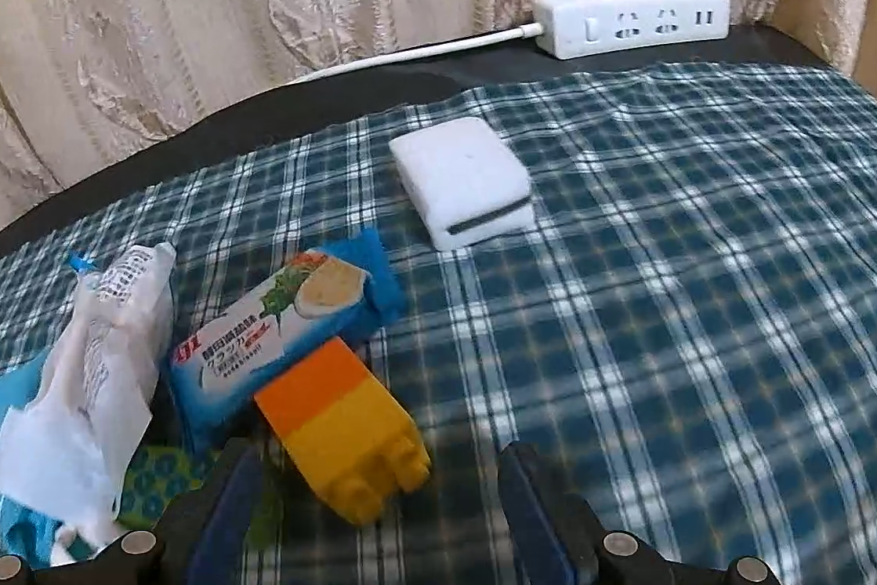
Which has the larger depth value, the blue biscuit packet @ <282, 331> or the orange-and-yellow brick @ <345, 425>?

blue biscuit packet

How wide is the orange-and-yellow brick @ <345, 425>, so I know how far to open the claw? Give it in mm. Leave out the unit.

33

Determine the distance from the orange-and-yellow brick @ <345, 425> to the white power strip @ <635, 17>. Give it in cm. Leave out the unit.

35.9

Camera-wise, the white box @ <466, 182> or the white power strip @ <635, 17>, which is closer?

white box

